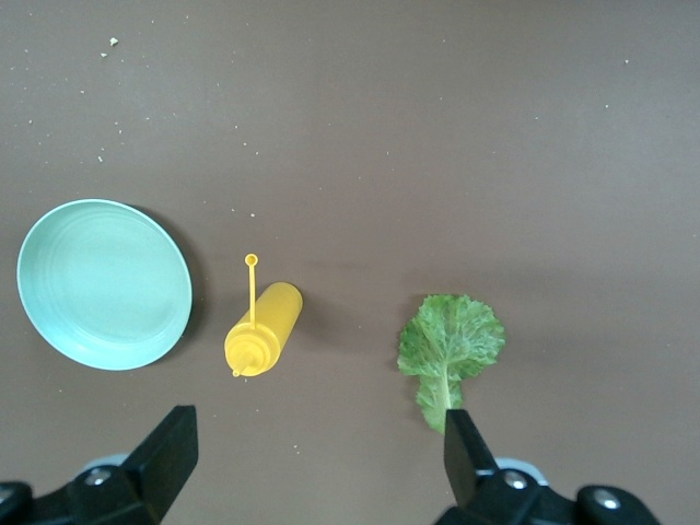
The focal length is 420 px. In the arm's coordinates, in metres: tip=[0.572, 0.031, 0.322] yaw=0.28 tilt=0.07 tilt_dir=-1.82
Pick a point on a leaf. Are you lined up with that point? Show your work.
Leaf: pixel (448, 348)
Where the gripper would land: (351, 265)
Error right in the picture ≈ 0.110 m
Error up in the picture ≈ -0.092 m
Picture right, in the arm's axes = (cos(yaw), sin(yaw)) = (cos(0.28), sin(0.28)) = (0.961, 0.276)
Picture up, in the arm's axes = (-sin(yaw), cos(yaw)) = (-0.276, 0.961)
Move = error right * picture right + error up * picture up = 0.110 * (0.961, 0.276) + (-0.092) * (-0.276, 0.961) = (0.131, -0.058) m
Goal = tip + move = (0.572, 0.031) + (0.131, -0.058) = (0.703, -0.027) m
Distance to move = sqrt(0.131^2 + (-0.058)^2) = 0.143 m
Lined up (within 0.02 m)? 0.143 >= 0.02, so no
